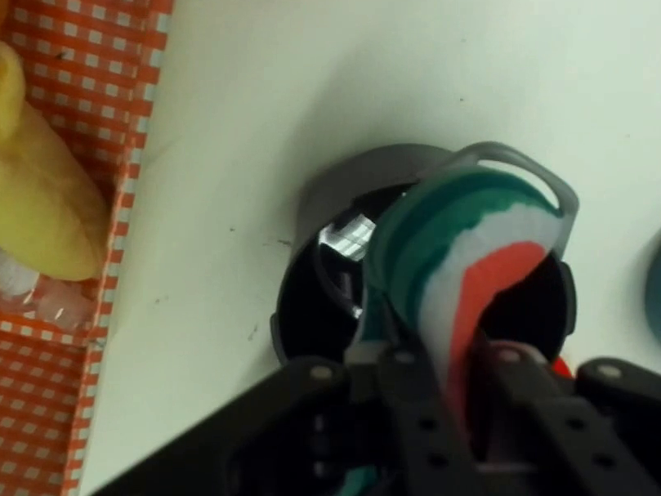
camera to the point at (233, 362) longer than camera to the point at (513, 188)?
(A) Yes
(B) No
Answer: (A) Yes
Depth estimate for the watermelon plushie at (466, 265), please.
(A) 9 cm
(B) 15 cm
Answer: (B) 15 cm
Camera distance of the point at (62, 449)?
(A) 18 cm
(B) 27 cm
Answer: (B) 27 cm
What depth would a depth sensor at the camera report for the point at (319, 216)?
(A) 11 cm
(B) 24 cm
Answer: (B) 24 cm
